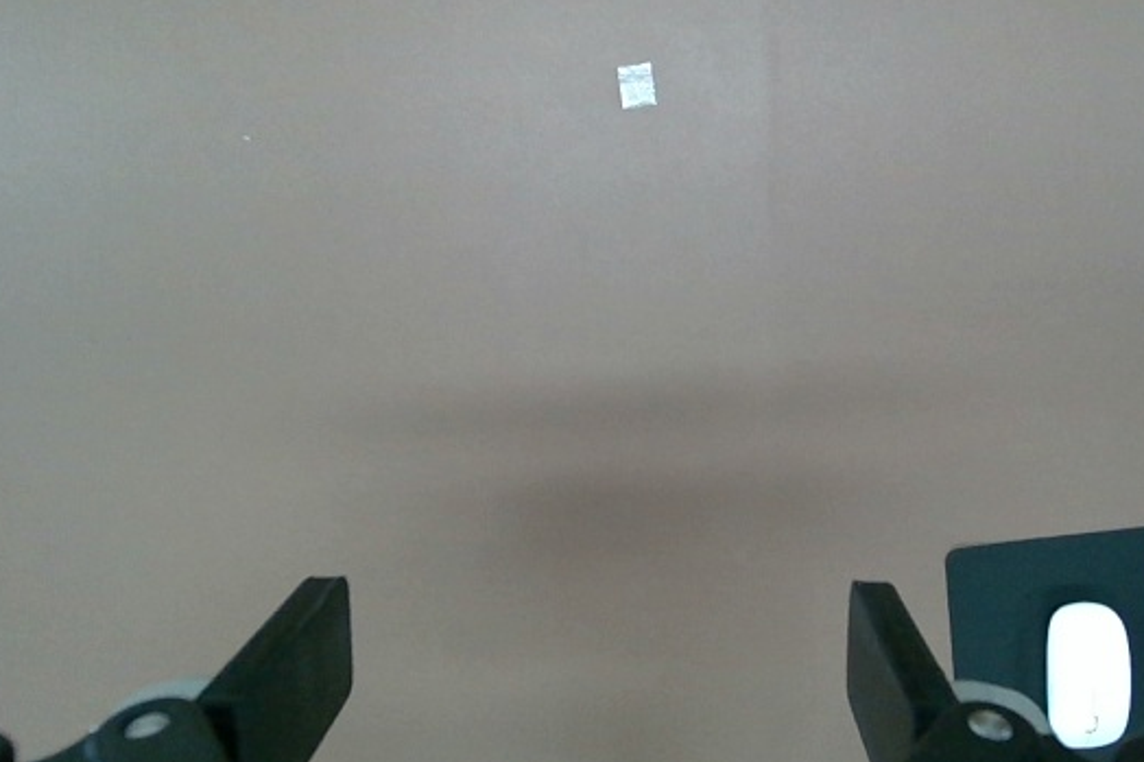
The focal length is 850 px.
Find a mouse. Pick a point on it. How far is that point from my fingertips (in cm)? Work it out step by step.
Where the fingertips would meet: pixel (602, 600), depth ≈ 16.4 cm
Mouse: pixel (1086, 675), depth ≈ 61.5 cm
Forward = object depth − fingertip depth = 61.5 − 16.4 = 45.1 cm
Right of the fingertips ≈ 32.6 cm
Down from the fingertips ≈ 22.8 cm
Total distance = √(forward² + right² + down²) = √(45.1² + 32.6² + 22.8²) = 60.1 cm
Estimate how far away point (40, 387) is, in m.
0.615
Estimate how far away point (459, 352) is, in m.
0.611
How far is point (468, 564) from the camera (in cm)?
62.6
